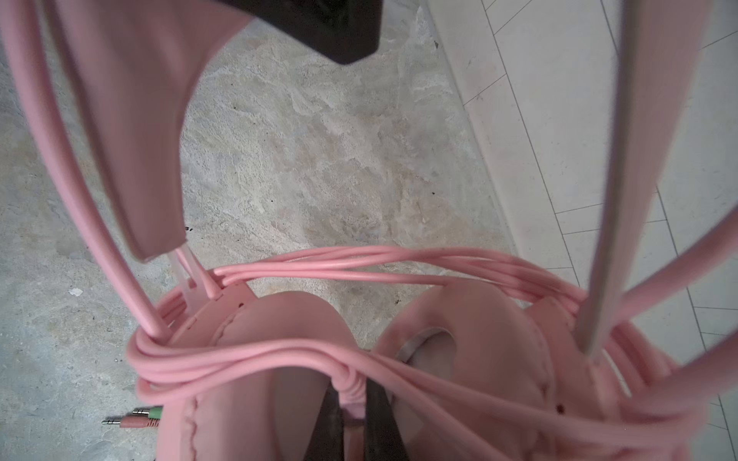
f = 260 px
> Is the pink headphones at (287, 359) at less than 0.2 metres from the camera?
yes
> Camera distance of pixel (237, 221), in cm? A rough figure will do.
approximately 30 centimetres
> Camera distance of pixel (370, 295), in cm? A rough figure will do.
approximately 36 centimetres
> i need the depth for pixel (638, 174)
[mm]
approximately 61 millimetres
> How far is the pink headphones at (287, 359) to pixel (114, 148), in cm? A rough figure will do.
approximately 8 centimetres
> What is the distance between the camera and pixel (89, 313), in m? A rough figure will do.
approximately 0.24 metres
